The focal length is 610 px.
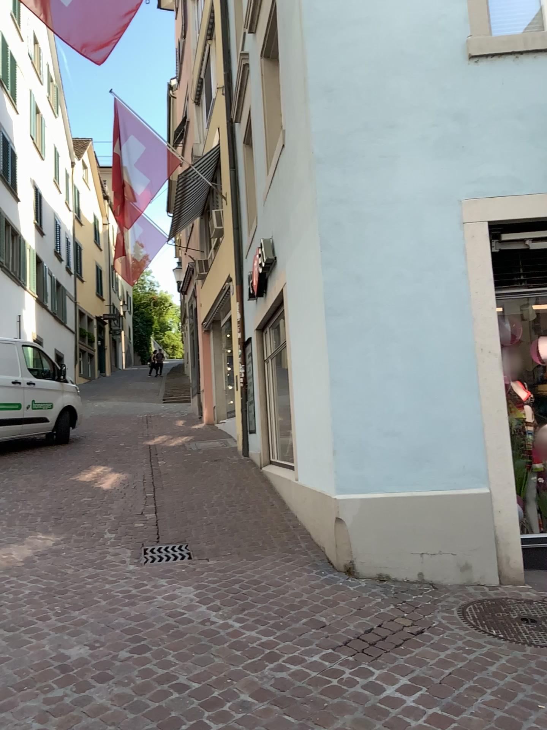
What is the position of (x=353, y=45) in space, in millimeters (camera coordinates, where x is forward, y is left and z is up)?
(4551, -590, 2377)

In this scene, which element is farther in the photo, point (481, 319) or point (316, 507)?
point (316, 507)

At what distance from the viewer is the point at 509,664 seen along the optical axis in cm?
280

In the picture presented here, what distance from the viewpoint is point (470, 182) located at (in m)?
4.37

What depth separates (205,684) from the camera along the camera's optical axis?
8.66 feet

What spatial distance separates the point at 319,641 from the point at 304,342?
7.73ft

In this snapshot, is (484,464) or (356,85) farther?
(356,85)

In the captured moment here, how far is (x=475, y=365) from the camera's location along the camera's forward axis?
166 inches

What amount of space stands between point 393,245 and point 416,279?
11.7 inches

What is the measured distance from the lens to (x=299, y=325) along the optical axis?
490cm

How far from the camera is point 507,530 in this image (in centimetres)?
410

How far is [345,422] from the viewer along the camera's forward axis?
4238 millimetres

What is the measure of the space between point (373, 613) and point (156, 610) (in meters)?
1.22

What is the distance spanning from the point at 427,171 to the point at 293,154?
3.37 ft

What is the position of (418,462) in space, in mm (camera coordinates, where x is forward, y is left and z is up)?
(4172, -991, -680)

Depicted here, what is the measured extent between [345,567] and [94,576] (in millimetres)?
1691

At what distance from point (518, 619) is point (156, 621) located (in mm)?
1981

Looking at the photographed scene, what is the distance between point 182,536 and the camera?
16.1 ft

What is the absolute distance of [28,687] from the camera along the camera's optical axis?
2.63 metres

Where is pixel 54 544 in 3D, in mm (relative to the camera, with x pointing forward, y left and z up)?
(4793, 1741, -1434)

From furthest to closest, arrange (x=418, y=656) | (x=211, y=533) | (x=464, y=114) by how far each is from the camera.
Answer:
(x=211, y=533) → (x=464, y=114) → (x=418, y=656)

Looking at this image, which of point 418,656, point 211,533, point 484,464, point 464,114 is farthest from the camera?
point 211,533
